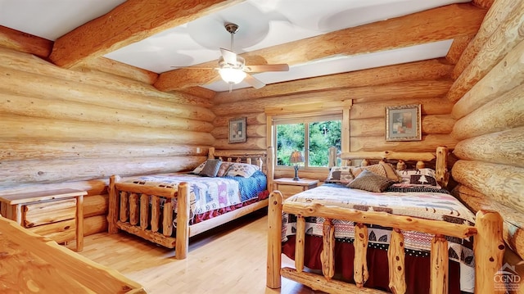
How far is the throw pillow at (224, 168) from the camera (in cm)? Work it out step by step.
Edge pixels: (228, 161), (219, 176)
Actual size ≈ 32.0 cm
Size in pixels = √((228 − 219)² + (176 − 161)²) = 17 px
Focal length ≈ 240 px
Distance from the camera = focal length × actual size ÷ size in pixels = 240 × 32.0 ÷ 17 = 451.8 cm
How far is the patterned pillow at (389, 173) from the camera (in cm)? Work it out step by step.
Edge pixels: (381, 161), (397, 182)
Actual size ≈ 36.2 cm
Size in pixels = √((397 − 381)² + (182 − 161)²) = 26 px
Distance from the camera = focal length × actual size ÷ size in pixels = 240 × 36.2 ÷ 26 = 334.2 cm
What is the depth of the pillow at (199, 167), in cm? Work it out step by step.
Edge pixels: (193, 173), (206, 160)
Actual size ≈ 36.3 cm
Size in pixels = √((206 − 193)² + (173 − 160)²) = 18 px
Distance from the camera = focal length × actual size ÷ size in pixels = 240 × 36.3 ÷ 18 = 484.0 cm
